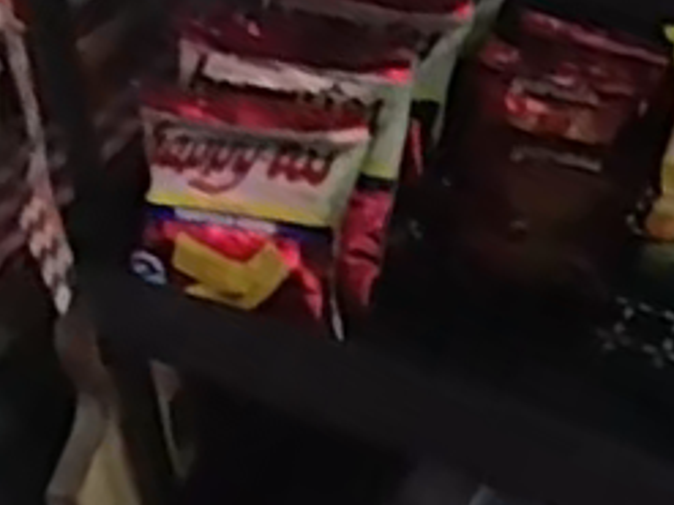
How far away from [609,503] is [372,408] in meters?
0.183

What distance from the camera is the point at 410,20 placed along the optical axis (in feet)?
2.928

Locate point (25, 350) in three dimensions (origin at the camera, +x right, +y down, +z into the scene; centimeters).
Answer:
(-21.1, 6.6, 107.0)

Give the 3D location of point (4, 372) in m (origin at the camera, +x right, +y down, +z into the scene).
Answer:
(-0.221, 0.079, 1.049)

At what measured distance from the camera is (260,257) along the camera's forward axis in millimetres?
823

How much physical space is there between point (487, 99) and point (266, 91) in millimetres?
155

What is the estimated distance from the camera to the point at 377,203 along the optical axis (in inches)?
33.58

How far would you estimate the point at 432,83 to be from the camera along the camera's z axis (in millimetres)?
890

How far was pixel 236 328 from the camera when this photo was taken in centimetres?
106.0

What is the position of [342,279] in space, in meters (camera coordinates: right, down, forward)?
(0.003, 0.015, 0.848)

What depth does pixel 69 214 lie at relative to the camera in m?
0.866

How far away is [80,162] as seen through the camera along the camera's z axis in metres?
0.868

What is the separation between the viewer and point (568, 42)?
89.4 cm

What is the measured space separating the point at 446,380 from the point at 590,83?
27.7cm

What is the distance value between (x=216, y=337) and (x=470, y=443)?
19.6 cm

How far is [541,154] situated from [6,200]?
345mm

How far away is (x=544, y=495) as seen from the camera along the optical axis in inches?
41.80
